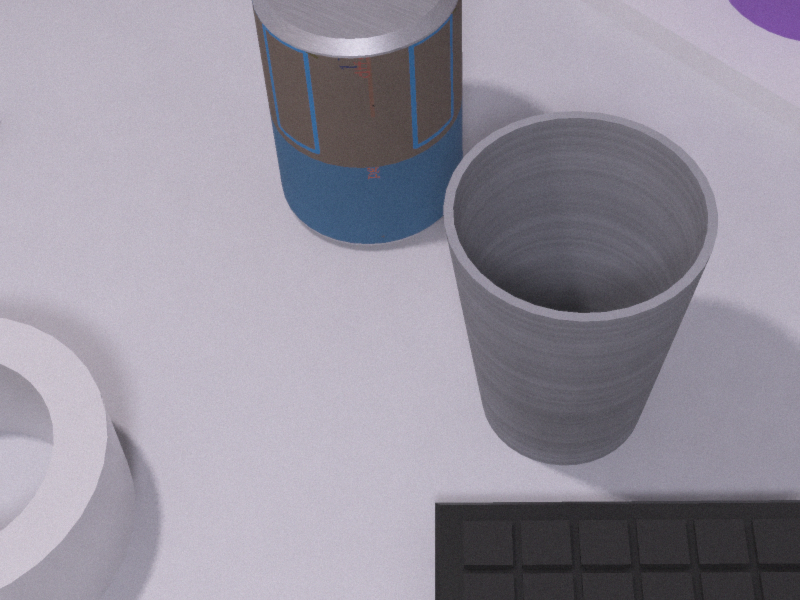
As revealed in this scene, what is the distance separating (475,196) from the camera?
45.3 centimetres

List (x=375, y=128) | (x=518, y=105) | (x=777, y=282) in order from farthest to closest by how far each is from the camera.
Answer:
1. (x=518, y=105)
2. (x=777, y=282)
3. (x=375, y=128)

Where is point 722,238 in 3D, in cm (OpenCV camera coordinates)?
(12.7, -2.4, 55.3)

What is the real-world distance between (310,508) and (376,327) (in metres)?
0.080

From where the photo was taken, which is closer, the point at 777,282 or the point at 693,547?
the point at 693,547

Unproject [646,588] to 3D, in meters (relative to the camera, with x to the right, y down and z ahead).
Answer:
(0.079, 0.092, 0.449)

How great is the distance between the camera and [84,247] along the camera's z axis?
0.563 meters

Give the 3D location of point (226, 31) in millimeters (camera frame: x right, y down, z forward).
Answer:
(-78, -121, 634)

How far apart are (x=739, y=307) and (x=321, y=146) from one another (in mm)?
170

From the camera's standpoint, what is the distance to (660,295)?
1.338ft

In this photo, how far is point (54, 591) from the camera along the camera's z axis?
445mm

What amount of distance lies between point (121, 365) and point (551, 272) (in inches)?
6.49

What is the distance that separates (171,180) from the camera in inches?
22.94

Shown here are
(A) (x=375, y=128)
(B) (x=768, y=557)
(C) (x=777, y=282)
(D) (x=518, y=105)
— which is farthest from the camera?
(D) (x=518, y=105)

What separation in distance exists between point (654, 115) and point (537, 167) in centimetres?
14.7

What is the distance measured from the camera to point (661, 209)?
458 mm

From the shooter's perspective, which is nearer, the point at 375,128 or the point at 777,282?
the point at 375,128

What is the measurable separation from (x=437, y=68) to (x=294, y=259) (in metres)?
0.106

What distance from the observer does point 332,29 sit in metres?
0.473

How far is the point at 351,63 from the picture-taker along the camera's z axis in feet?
1.553

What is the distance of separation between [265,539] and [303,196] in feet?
0.450

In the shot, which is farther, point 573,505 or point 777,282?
point 777,282

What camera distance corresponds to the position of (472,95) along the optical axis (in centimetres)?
60.5
